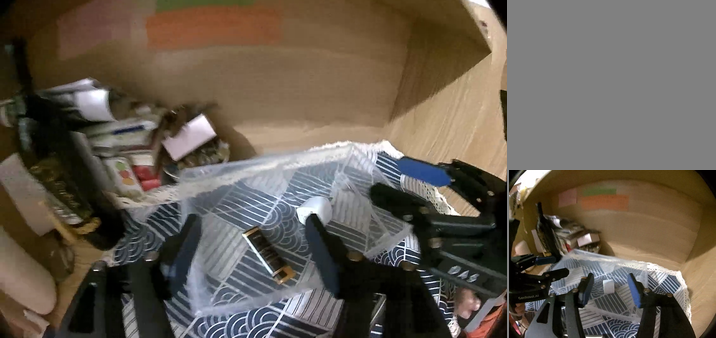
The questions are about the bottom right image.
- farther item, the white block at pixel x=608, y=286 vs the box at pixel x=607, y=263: the box
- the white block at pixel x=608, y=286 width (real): 3 centimeters
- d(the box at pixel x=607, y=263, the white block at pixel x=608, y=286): 11 centimeters
